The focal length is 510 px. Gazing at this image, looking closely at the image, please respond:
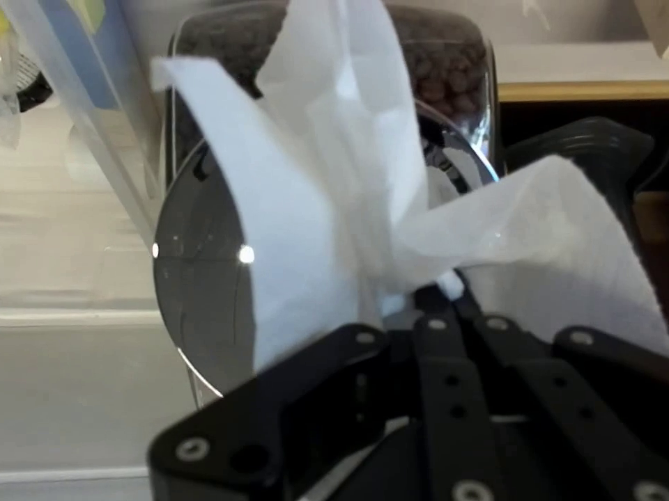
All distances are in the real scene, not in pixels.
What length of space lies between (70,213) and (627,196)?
395 millimetres

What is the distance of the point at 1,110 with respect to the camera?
0.24 meters

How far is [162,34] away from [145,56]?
0.059 feet

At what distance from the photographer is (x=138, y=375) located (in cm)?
36.0

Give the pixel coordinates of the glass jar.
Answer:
(450, 76)

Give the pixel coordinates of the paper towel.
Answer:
(297,209)

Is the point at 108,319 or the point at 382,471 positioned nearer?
the point at 382,471

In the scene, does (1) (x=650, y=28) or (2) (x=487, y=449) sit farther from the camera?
(1) (x=650, y=28)

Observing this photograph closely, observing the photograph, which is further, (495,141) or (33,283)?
(33,283)

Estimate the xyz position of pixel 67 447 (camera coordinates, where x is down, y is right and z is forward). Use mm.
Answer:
(130, -176, 340)

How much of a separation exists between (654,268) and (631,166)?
0.11 metres

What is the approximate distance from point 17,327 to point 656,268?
47.3cm

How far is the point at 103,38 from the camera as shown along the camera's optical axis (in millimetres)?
236

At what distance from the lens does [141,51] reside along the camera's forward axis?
10.99 inches

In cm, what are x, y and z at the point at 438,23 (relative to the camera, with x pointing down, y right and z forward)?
(-9.2, 4.2, 20.6)

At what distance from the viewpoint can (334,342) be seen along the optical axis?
118mm

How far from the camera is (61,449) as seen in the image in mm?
339

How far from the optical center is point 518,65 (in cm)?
29.4

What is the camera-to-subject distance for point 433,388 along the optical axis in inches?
3.70
